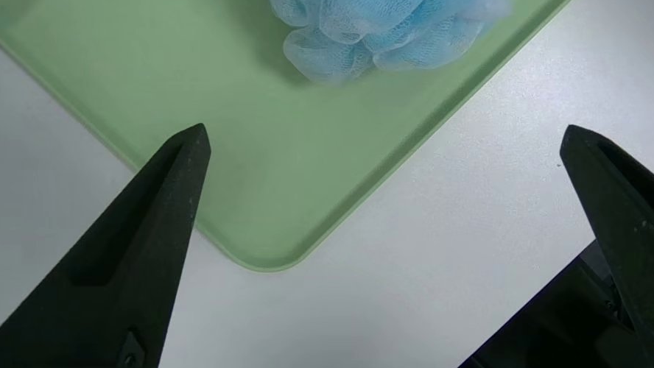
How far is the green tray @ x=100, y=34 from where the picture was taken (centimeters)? Roughly 29.1 cm from the viewpoint.
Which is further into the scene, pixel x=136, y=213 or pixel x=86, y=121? The farther one is pixel x=86, y=121.
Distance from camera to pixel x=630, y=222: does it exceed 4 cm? yep
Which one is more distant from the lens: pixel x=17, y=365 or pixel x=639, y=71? That's pixel x=639, y=71.
